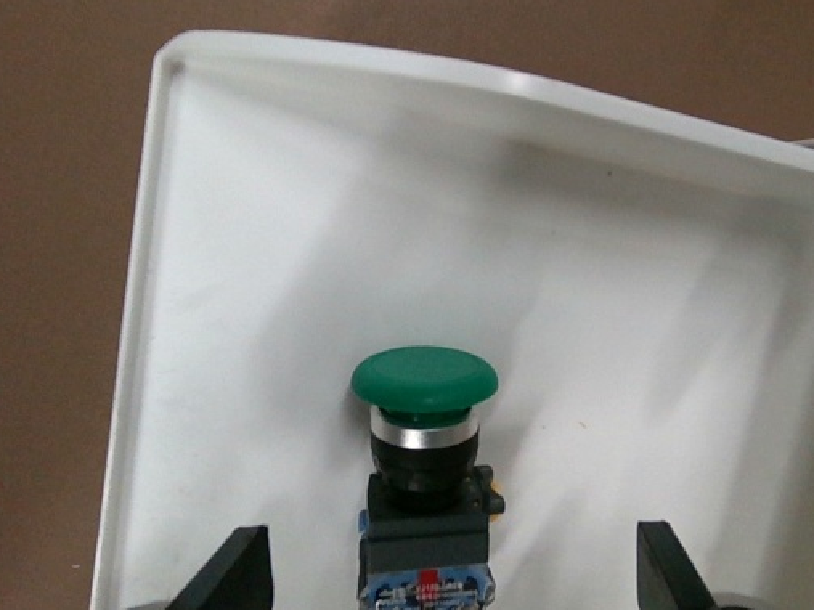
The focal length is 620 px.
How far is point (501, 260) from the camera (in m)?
0.182
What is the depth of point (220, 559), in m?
0.130
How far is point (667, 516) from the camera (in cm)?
21.0
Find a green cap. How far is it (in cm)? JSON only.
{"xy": [427, 378], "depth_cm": 16.3}
